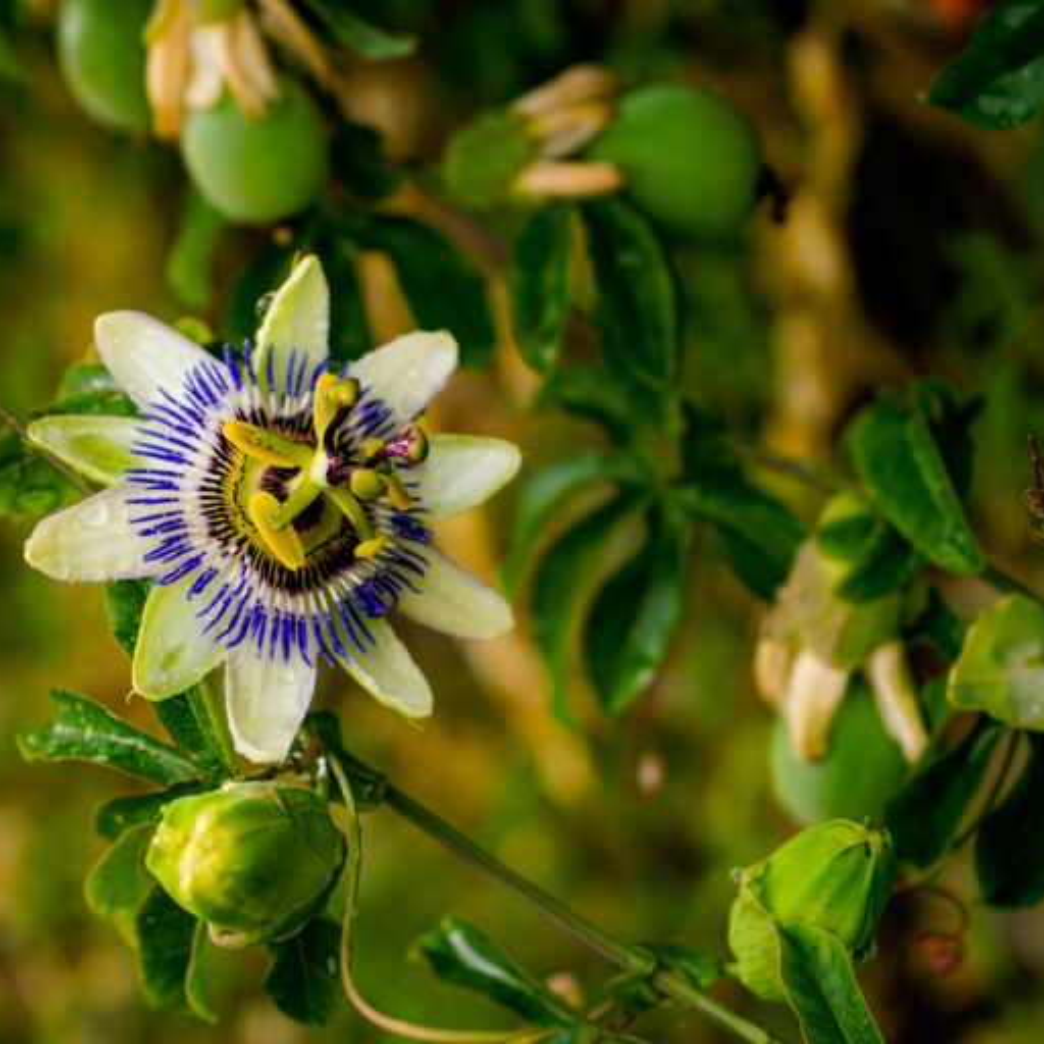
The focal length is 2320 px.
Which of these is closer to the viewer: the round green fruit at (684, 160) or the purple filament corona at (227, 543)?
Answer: The purple filament corona
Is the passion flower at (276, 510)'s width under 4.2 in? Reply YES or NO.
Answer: YES
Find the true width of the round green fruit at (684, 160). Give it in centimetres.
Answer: 3.3 cm
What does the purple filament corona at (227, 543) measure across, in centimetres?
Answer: 5.0 cm
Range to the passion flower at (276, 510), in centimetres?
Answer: 36.0 cm
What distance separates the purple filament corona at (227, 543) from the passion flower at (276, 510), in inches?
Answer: 0.4 in
